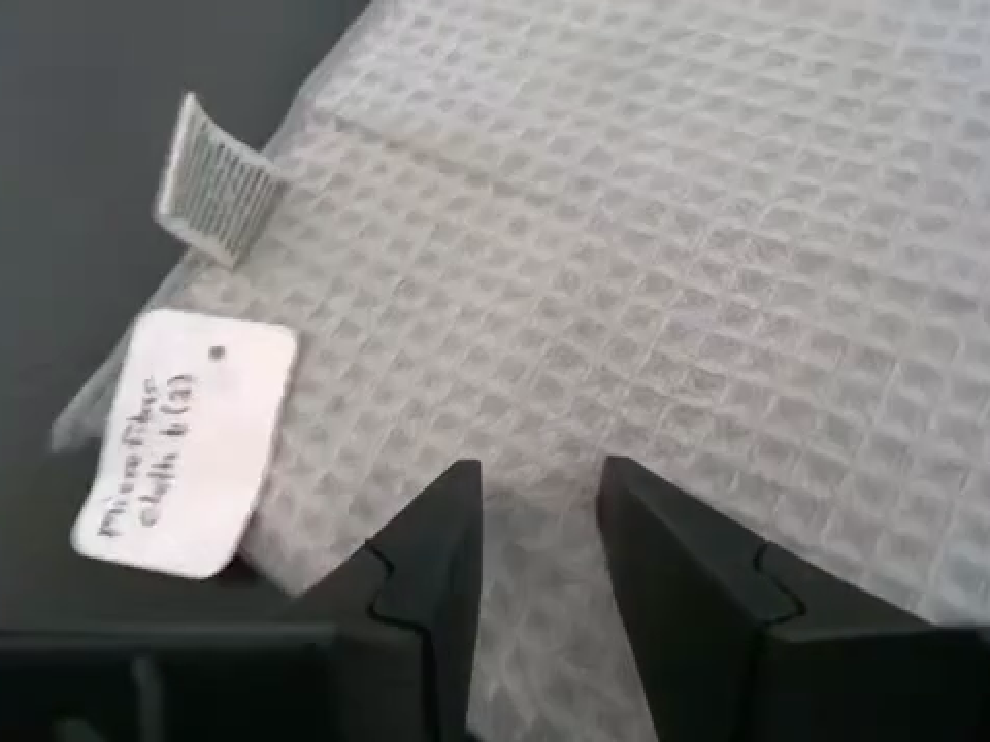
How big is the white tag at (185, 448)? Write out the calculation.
Physical span ≈ 4.9 cm
Edges: (149, 570), (224, 319)
Span in pixels = √((224 - 149)² + (570 - 319)²) = 262 px
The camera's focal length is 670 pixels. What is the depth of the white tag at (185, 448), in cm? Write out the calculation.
Distance from the camera = focal length · physical span / span in pixels = 670 · 4.9 / 262 = 12.5 cm
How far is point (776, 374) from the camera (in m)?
0.10
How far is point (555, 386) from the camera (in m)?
0.11
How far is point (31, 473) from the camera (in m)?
0.13
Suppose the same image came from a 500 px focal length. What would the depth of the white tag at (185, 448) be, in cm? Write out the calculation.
Distance from the camera = focal length · physical span / span in pixels = 500 · 4.9 / 262 = 9.4 cm
